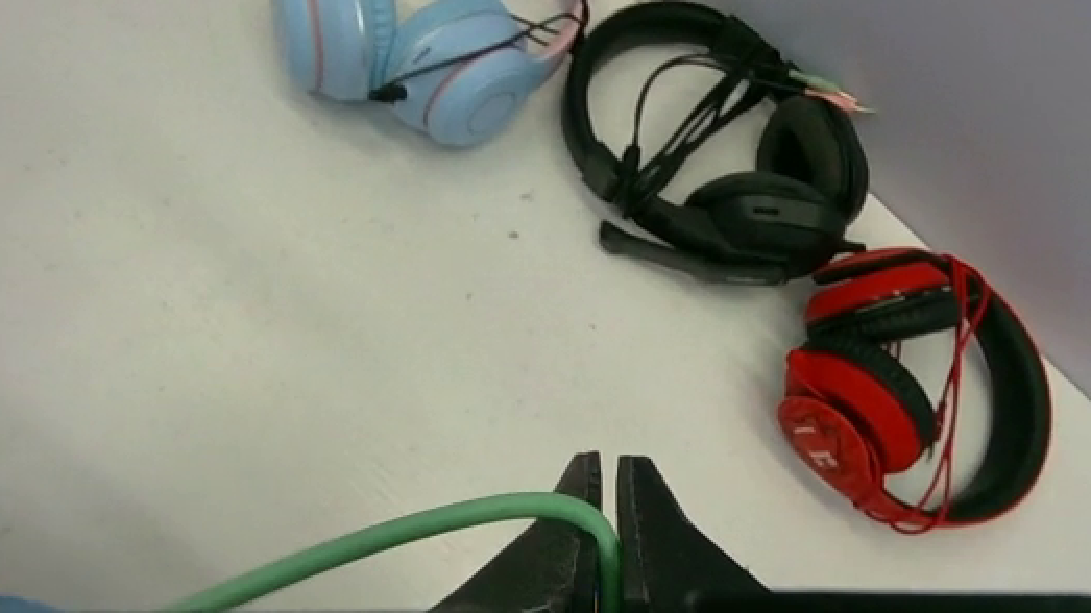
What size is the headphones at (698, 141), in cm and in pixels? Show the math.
Real size ≈ 18.0 cm
Edge pixels: (562, 120), (867, 167)
Size in the image = √((867 − 562)² + (167 − 120)²) = 309 px
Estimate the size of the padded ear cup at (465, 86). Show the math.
Real size ≈ 7.8 cm
Edge pixels: (425, 6), (491, 137)
Size in the image = √((491 − 425)² + (137 − 6)²) = 147 px
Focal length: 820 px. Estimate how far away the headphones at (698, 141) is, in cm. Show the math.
Distance = focal length × real size / size in the image = 820 × 18.0 / 309 = 47.8 cm
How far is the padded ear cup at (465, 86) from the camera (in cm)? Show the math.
Distance = focal length × real size / size in the image = 820 × 7.8 / 147 = 43.5 cm
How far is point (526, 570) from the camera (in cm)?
9.1
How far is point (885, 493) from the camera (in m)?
0.446
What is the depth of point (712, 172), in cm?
52.3
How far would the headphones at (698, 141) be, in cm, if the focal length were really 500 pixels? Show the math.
Distance = focal length × real size / size in the image = 500 × 18.0 / 309 = 29.1 cm
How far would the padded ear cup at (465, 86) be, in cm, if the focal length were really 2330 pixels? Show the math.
Distance = focal length × real size / size in the image = 2330 × 7.8 / 147 = 123.6 cm
